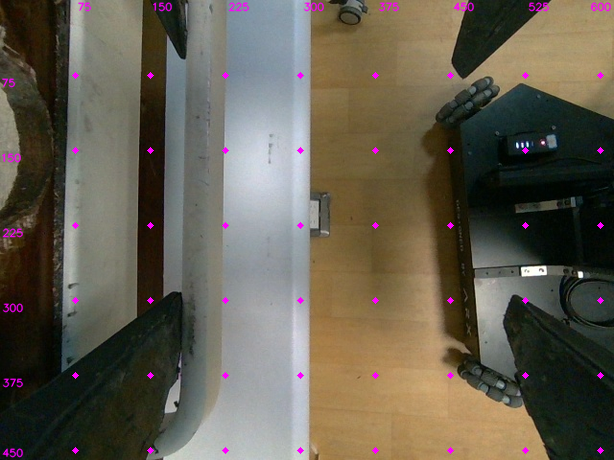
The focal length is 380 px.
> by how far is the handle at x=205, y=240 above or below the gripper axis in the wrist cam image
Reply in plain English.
2.1 cm up in the tool frame.
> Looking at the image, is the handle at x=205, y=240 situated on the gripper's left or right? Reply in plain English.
Left.
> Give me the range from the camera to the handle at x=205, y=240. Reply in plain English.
9.4 cm, roughly.
